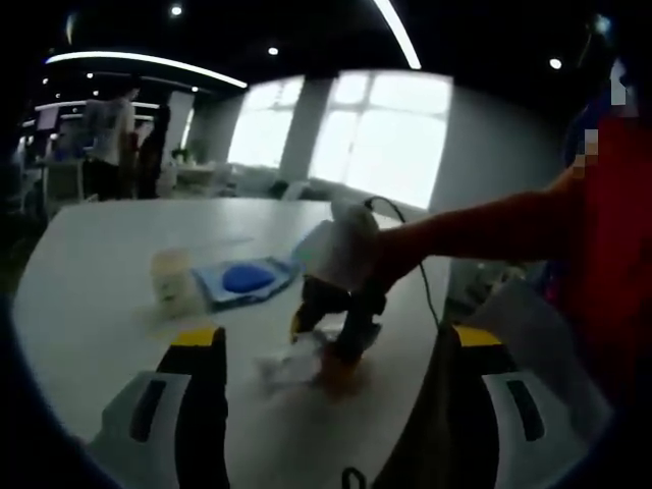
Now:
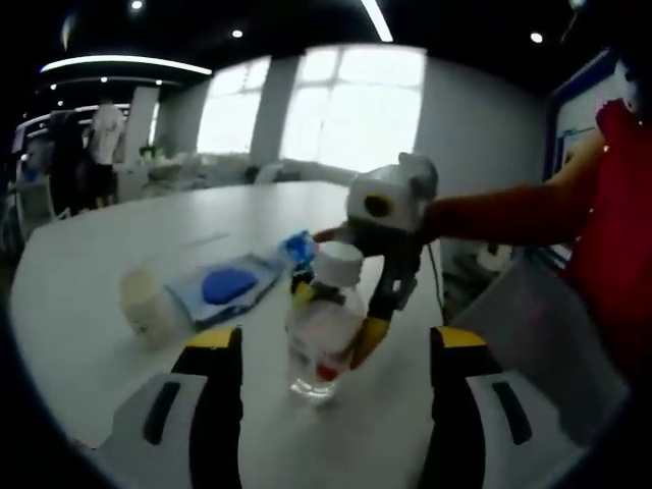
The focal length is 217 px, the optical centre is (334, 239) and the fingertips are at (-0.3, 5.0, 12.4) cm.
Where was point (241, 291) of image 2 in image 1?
[259, 285]
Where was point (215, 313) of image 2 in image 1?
[233, 298]
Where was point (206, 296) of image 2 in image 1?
[226, 285]
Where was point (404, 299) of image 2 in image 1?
[382, 306]
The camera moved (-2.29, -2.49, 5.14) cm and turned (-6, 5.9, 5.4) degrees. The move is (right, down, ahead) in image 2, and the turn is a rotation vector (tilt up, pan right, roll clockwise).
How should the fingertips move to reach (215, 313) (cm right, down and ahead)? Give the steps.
Match in image 1: (233, 298)
Lens distortion: too large to triangulate
Depth ≈ 26.2 cm
Right of the camera ≈ -17.0 cm
Down from the camera ≈ 10.6 cm
Offset = (right, down, depth) - fingertips = (-17.0, 10.6, 26.2) - (-0.3, 5.0, 12.4) = (-16.7, 5.6, 13.8) cm
Between the fingers? no
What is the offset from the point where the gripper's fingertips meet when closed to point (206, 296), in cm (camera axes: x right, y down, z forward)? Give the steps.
Match in image 1: (226, 285)
Lens distortion: too large to triangulate
Depth ≈ 28.4 cm
Right of the camera ≈ -19.9 cm
Down from the camera ≈ 9.0 cm
Offset = (right, down, depth) - fingertips = (-19.9, 9.0, 28.4) - (-0.3, 5.0, 12.4) = (-19.6, 4.0, 16.0) cm
Between the fingers? no
